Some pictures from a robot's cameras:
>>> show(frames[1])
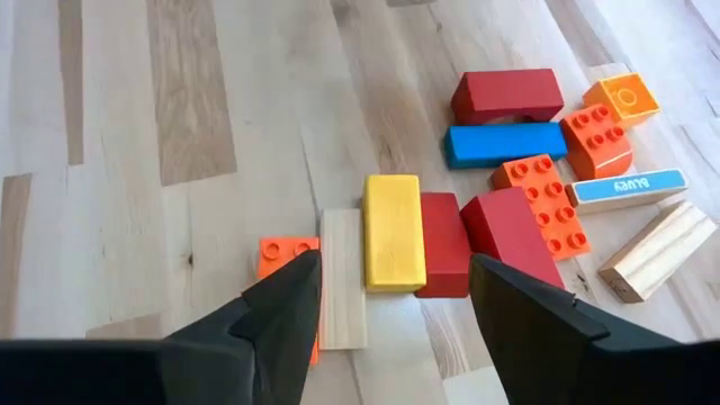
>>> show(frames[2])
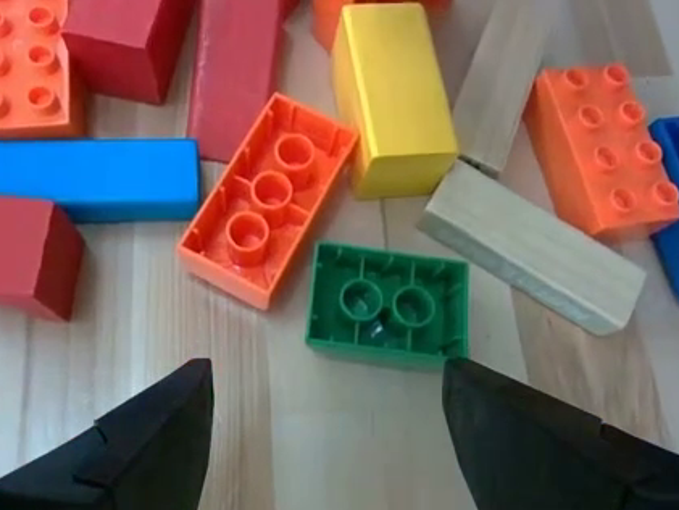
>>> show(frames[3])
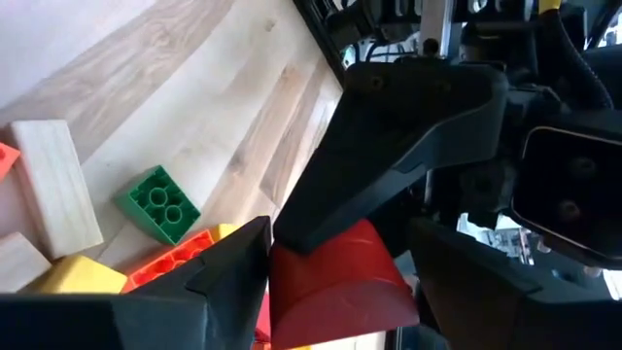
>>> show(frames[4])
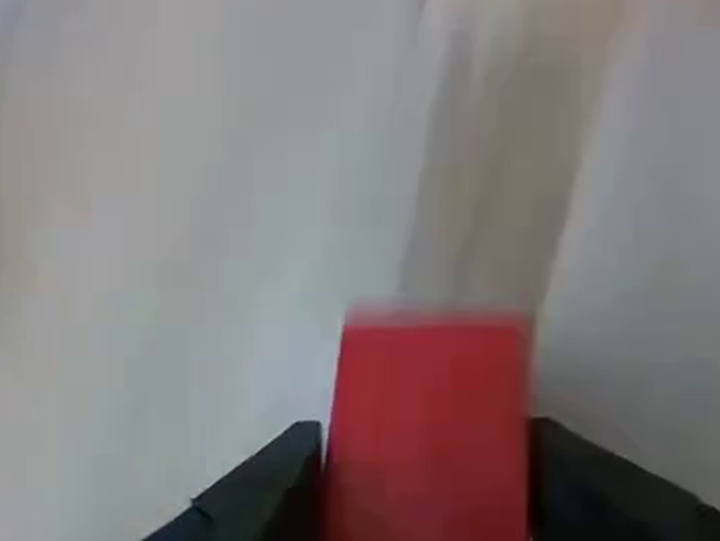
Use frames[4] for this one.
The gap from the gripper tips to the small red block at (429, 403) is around 0.011 m.
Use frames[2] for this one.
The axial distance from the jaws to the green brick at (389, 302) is 0.052 m.
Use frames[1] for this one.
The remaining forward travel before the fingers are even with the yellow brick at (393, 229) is 0.079 m.
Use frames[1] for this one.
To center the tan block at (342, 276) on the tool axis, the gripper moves 0.022 m to the left and 0.049 m down.
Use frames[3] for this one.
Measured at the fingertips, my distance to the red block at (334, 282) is 0.035 m.
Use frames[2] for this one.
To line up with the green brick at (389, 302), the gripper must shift right.
